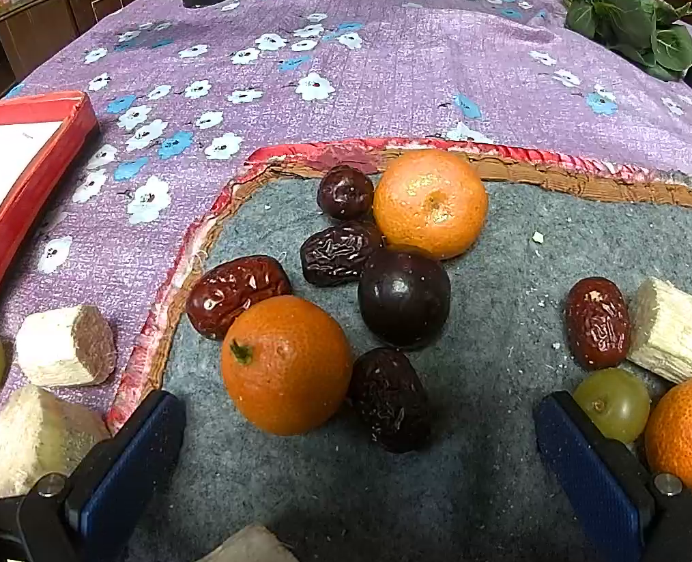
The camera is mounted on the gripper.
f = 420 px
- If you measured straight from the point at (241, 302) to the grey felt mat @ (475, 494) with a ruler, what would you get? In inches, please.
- Estimated: 3.1 in.
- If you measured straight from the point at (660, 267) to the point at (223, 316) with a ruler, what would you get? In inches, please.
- Estimated: 6.3 in.
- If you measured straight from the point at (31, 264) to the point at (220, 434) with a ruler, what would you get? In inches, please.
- Estimated: 5.0 in.
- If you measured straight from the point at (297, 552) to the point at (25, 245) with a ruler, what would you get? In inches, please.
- Estimated: 7.1 in.
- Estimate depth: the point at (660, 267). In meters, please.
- Its depth is about 0.133 m.
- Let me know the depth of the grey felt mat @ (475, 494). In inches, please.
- That's 3.7 in.
